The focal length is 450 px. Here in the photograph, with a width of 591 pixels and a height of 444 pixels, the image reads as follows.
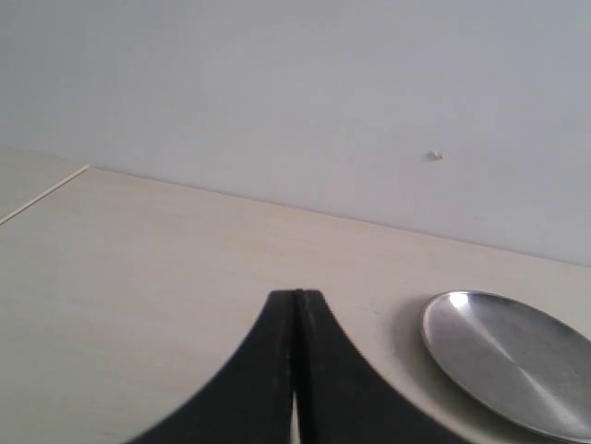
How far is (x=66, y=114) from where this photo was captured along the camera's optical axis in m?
0.693

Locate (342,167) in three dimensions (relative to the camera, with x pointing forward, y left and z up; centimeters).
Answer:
(68.0, -7.3, 5.0)

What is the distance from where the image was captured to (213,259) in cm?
54.4

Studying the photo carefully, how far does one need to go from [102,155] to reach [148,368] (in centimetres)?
43.6

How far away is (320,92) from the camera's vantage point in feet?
2.078

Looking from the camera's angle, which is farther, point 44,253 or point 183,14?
point 183,14

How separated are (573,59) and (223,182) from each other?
50.5 centimetres

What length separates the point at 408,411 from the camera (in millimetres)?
67

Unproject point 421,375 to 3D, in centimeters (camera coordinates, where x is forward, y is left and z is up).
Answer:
(42.6, -11.9, -16.1)

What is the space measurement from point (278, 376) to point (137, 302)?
41.1cm

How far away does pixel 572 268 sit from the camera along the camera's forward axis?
2.259 feet

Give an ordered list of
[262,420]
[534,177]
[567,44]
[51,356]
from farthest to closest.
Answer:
1. [534,177]
2. [567,44]
3. [51,356]
4. [262,420]

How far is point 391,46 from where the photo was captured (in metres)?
0.596

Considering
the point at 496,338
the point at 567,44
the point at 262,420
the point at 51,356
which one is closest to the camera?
the point at 262,420

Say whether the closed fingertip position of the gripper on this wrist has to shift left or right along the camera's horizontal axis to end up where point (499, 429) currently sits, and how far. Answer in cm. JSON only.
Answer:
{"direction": "right", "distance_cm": 16.9}

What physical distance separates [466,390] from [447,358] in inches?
2.15

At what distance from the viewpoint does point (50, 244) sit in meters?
0.518

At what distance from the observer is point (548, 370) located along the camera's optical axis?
46.0cm

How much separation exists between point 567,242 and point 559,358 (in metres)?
0.273

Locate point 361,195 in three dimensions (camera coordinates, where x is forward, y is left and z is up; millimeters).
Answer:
(696, -104, 9)

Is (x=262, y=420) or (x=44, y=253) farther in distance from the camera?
(x=44, y=253)

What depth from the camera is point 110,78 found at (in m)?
0.660

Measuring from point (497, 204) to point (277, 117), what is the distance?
0.349m

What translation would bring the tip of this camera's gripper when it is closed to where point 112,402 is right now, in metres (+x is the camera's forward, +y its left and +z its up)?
(0.225, 0.138, -0.119)

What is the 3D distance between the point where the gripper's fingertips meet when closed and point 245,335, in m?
0.332

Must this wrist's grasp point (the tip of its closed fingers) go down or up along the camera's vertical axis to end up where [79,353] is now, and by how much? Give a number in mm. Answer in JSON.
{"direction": "down", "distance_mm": 95}

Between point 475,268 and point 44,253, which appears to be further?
point 475,268
